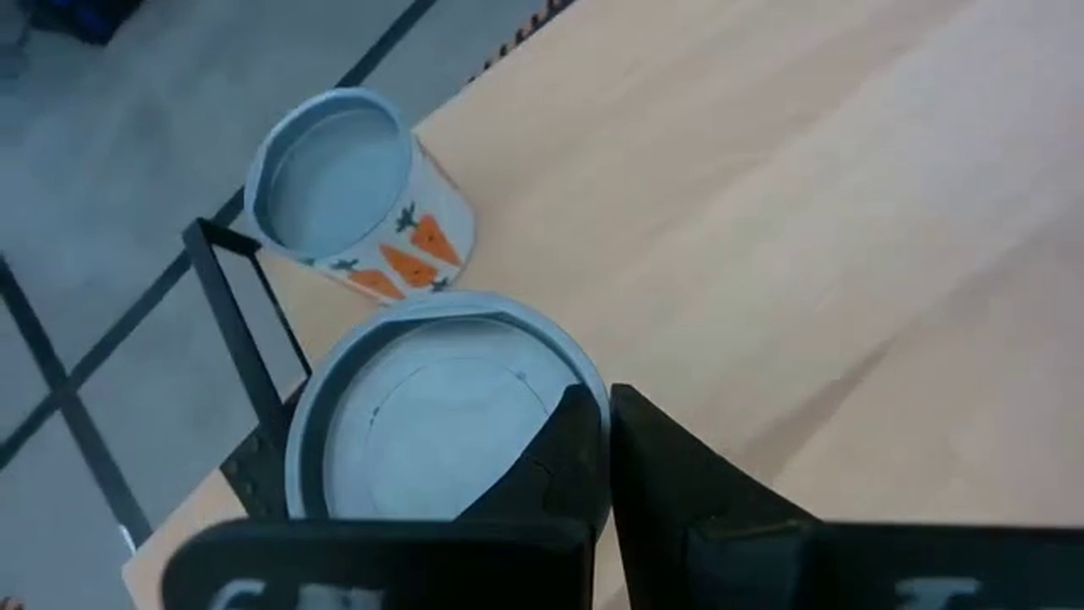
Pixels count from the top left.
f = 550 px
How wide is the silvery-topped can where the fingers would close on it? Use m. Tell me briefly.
Looks like 0.057 m.
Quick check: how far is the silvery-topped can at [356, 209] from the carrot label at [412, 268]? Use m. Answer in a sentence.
That's roughly 0.028 m.
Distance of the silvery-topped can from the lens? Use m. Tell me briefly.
0.193 m from the camera.
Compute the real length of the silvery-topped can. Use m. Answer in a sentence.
My estimate is 0.082 m.
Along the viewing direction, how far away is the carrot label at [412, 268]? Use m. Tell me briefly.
Roughly 0.202 m.
